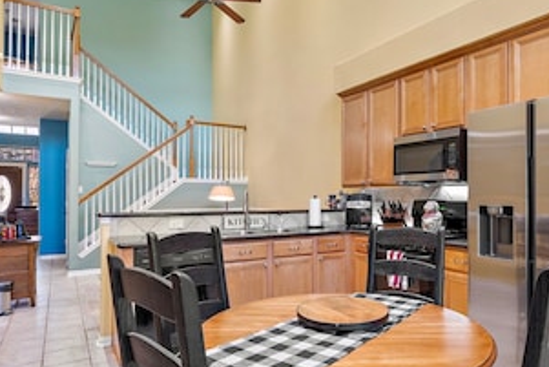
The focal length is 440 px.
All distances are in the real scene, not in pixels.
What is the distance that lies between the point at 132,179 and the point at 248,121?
2062 mm

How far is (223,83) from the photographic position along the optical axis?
8.70 meters

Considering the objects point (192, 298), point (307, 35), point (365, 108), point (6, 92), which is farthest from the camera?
point (6, 92)

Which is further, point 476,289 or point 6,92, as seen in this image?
point 6,92

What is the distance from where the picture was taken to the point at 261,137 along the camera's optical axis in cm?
696

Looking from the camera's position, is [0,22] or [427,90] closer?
[427,90]

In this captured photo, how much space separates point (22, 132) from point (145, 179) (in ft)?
20.5

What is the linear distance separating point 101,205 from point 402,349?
661 cm

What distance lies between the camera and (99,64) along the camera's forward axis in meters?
7.78

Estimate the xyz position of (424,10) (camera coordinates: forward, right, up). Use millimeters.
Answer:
(3913, 1394, 1584)

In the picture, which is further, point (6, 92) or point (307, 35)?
point (6, 92)

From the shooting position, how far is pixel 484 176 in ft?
8.52

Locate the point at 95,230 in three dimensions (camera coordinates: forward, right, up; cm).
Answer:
(725, -265, -74)

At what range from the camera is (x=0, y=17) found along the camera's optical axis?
6.29 m

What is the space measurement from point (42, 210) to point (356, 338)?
30.4 ft

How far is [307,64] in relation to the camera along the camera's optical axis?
225 inches

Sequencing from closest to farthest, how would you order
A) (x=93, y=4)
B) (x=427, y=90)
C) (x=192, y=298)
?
(x=192, y=298) < (x=427, y=90) < (x=93, y=4)

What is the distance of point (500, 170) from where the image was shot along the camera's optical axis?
8.12ft

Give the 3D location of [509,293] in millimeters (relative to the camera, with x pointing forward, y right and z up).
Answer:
(2372, 1369, -632)

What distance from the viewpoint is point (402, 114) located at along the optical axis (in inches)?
155

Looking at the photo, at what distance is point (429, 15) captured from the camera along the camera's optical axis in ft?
12.6

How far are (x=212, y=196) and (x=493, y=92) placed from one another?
383 centimetres

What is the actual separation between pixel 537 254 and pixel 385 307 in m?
1.16
